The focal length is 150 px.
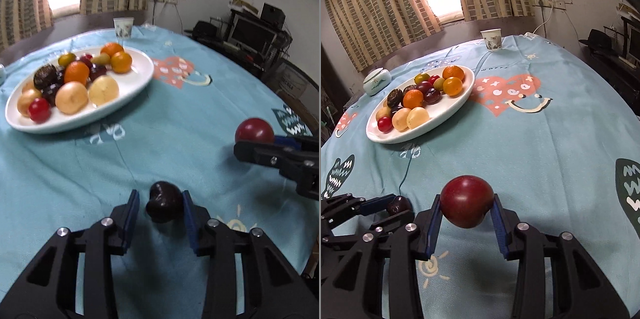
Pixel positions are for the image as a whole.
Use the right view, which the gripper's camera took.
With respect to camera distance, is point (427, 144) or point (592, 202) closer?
point (592, 202)

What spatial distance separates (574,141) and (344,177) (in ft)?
1.387

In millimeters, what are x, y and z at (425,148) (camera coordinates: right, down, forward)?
(-82, -17, 217)

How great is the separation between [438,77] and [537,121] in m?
0.245

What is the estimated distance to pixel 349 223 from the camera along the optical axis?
0.528ft

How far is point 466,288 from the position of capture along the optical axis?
10.2 cm

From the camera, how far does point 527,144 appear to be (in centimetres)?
18.3

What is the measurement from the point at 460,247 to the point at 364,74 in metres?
1.688

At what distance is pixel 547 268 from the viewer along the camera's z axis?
0.094m

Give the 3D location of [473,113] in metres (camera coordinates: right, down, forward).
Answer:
(-0.011, -0.076, 0.240)

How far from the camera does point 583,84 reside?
0.215 meters

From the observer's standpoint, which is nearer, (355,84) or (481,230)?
(481,230)

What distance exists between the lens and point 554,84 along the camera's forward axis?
23.9 cm

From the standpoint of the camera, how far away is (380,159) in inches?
8.88

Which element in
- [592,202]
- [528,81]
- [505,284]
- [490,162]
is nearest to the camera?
[505,284]

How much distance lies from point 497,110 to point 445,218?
177 mm

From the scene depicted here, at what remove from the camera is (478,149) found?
19.5 centimetres
